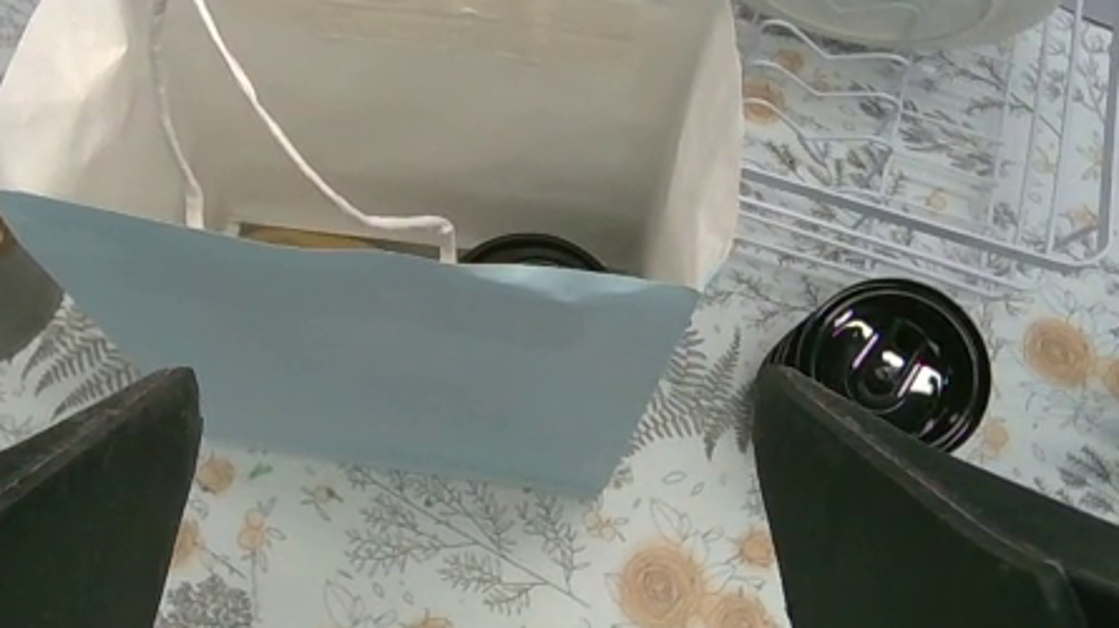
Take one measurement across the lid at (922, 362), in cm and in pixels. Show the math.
Real span ≈ 8.4 cm
Opposite edges: (826, 307), (987, 399)
Apparent span = √((987 − 826)² + (399 − 307)²) = 185 px
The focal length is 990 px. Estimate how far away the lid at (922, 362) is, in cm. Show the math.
Distance from the camera = focal length × real span / apparent span = 990 × 8.4 / 185 = 45.0 cm
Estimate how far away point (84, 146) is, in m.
0.33
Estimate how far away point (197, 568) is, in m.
0.50
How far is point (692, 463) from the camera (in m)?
0.52
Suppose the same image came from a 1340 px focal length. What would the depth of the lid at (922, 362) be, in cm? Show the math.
Distance from the camera = focal length × real span / apparent span = 1340 × 8.4 / 185 = 60.8 cm
